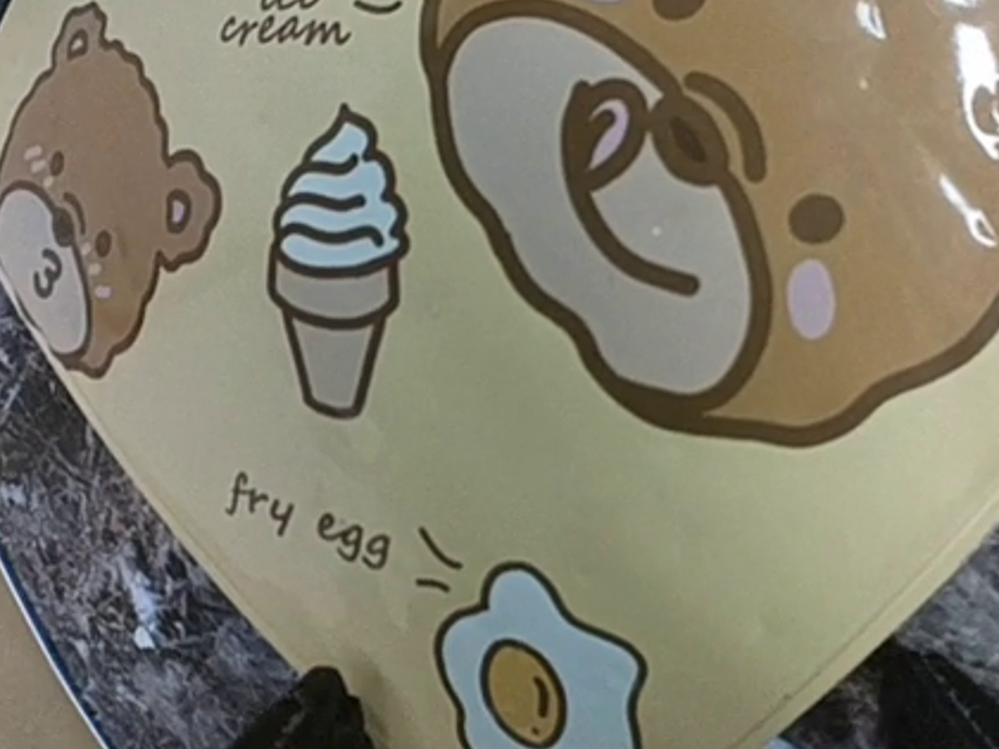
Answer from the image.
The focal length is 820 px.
[request] Where's the lid @ x=586, y=172 relative to you, gripper frame, all three ways? Use a full sentence.
[reply] My fingers reach the lid @ x=586, y=172 once I move 0.5 cm left, 6.0 cm up and 2.7 cm forward.
